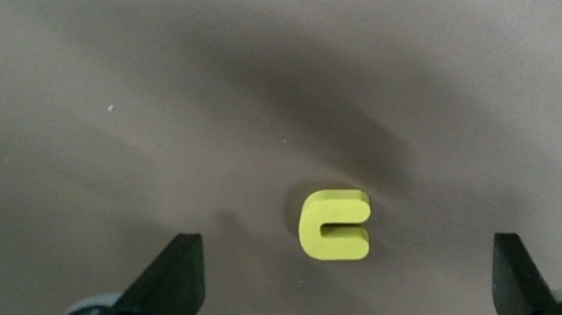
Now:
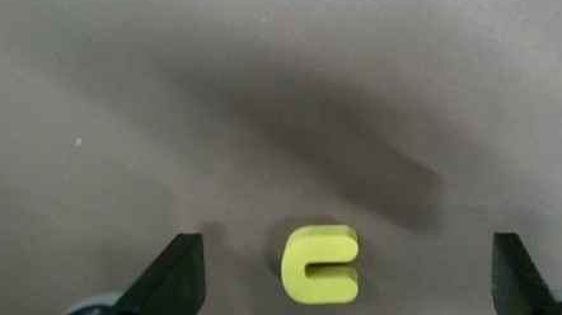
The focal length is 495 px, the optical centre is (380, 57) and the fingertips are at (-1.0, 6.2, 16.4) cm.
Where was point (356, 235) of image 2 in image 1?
[368, 199]
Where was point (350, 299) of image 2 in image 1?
[361, 256]
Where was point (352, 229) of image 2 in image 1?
[365, 193]
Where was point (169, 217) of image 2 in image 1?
[184, 185]
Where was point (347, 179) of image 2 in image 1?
[361, 147]
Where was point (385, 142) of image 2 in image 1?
[398, 114]
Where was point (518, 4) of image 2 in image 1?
out of view
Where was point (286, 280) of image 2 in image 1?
[303, 238]
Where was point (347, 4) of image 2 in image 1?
out of view
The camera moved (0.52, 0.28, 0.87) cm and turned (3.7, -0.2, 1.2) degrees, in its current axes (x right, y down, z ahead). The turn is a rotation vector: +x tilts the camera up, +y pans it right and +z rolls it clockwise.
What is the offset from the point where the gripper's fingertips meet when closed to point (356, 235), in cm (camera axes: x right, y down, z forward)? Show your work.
Same point in image 1: (368, 199)
Lens distortion: small
Without the rotation = (368, 199) rotated by (-3.7, 0.2, -1.2) degrees = (373, 234)
Parallax in x = 373 − 356 = 17 px
Pixels from centre = 373 − 380 = -7 px
Depth = (focal length × move right − pixels from centre × move ahead) ÷ parallax = (495 × 0.52 − (-7) × 0.87) ÷ 17 = (257.4 − (-6.09)) ÷ 17 = 263.49 ÷ 17 = 15.5 cm
Right of the camera = (x − centre x) × depth ÷ focal length = (356 − 380) × 15.5 ÷ 495 = -0.8 cm
Down from the camera = (y − centre y) × depth ÷ focal length = (235 − 57) × 15.5 ÷ 495 = 5.6 cm
From the fingertips = (right, down, depth) − fingertips = (-0.8, 5.6, 15.5) − (-1.0, 6.2, 16.4) = (0.2, -0.6, -0.9) cm
Between the fingers? yes
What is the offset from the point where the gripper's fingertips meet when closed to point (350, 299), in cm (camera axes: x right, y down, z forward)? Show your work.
Same point in image 1: (361, 256)
Lens distortion: small
Without the rotation = (361, 256) rotated by (-3.7, 0.2, -1.2) degrees = (367, 294)
Parallax in x = 367 − 350 = 17 px
Pixels from centre = 367 − 380 = -13 px
Depth = (focal length × move right − pixels from centre × move ahead) ÷ parallax = (495 × 0.52 − (-13) × 0.87) ÷ 17 = (257.4 − (-11.31)) ÷ 17 = 268.71 ÷ 17 = 15.8 cm
Right of the camera = (x − centre x) × depth ÷ focal length = (350 − 380) × 15.8 ÷ 495 = -1.0 cm
Down from the camera = (y − centre y) × depth ÷ focal length = (299 − 57) × 15.8 ÷ 495 = 7.7 cm
From the fingertips = (right, down, depth) − fingertips = (-1.0, 7.7, 15.8) − (-1.0, 6.2, 16.4) = (0.0, 1.5, -0.6) cm
Between the fingers? maybe
